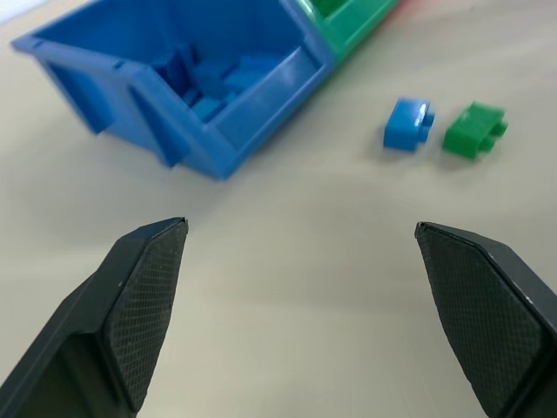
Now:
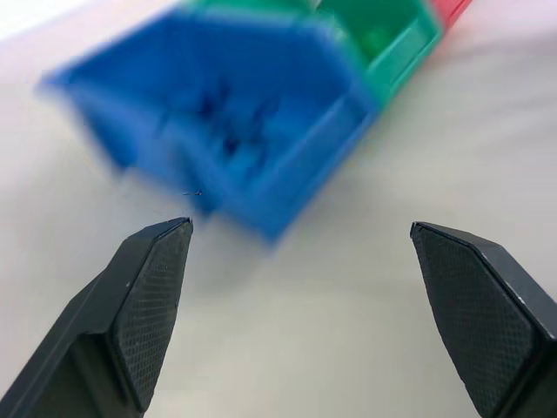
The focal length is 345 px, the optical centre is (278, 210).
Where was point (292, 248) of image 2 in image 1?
[250, 185]
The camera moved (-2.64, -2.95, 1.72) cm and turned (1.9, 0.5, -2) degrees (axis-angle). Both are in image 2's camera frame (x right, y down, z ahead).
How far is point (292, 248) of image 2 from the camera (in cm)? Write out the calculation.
Same point in image 1: (250, 185)
Lens distortion: small
With the camera's turn undone = (250, 185) rotated by (-1.9, -0.5, 2) degrees = (248, 195)
Shift in y = 195 - 248 = -53 px
Pixels from centre = 195 - 210 = -15 px
Depth = (focal length · move down - pixels from centre · move ahead) / shift = (345 · (-2.95) - (-15) · 1.72) / (-53) = (-1017.75 - (-25.8)) / (-53) = -991.95 / (-53) = 18.7 cm
